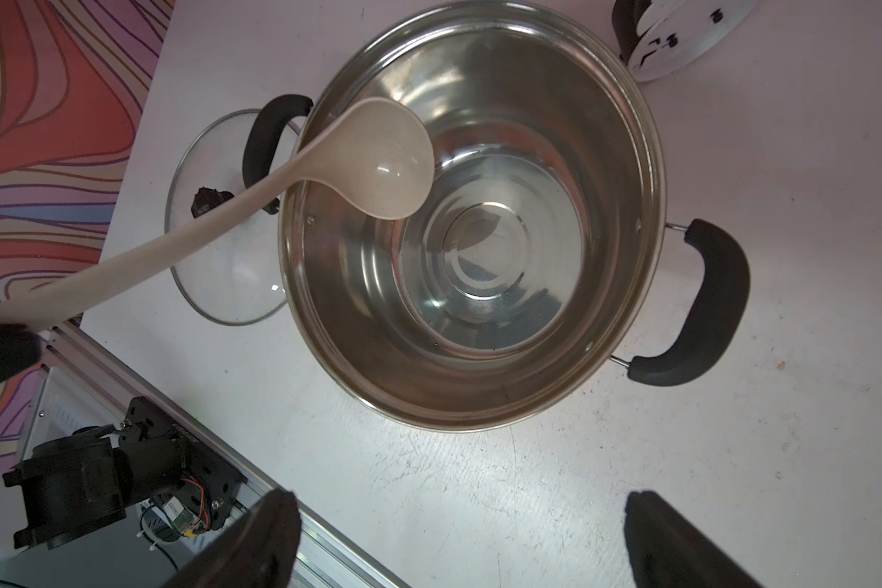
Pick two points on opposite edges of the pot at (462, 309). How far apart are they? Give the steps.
Real span ≈ 25.4 cm
Opposite edges: (308, 345), (656, 134)
Span in pixels = √((656 − 308)² + (345 − 134)²) = 407 px
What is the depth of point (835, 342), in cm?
26.1
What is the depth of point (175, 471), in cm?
41.9
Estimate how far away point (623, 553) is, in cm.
29.9
